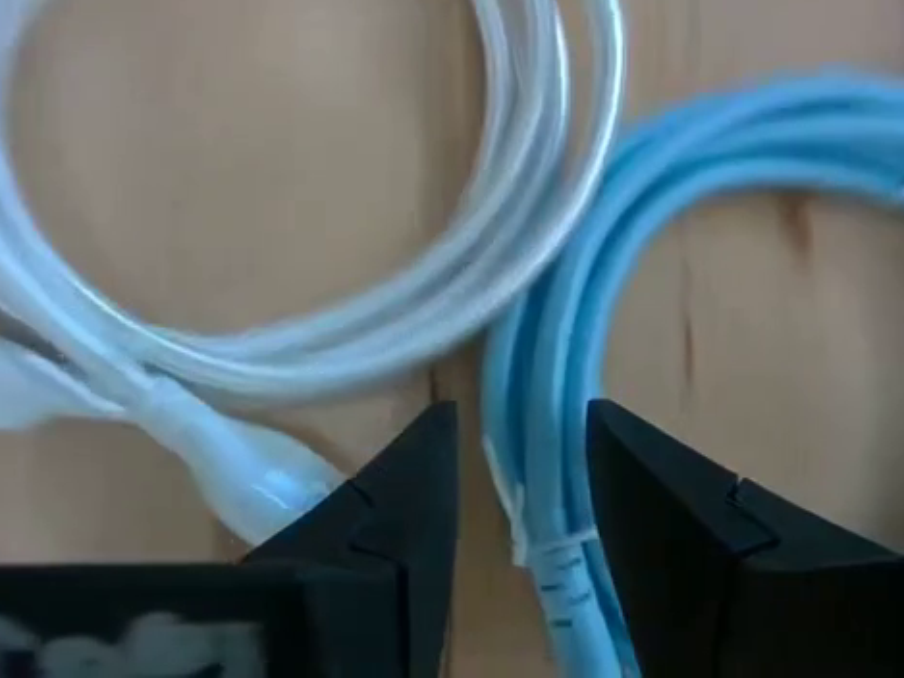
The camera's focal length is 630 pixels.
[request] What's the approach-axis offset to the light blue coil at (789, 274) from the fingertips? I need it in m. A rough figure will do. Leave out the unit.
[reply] 0.04
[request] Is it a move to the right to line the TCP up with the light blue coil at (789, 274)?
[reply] Yes
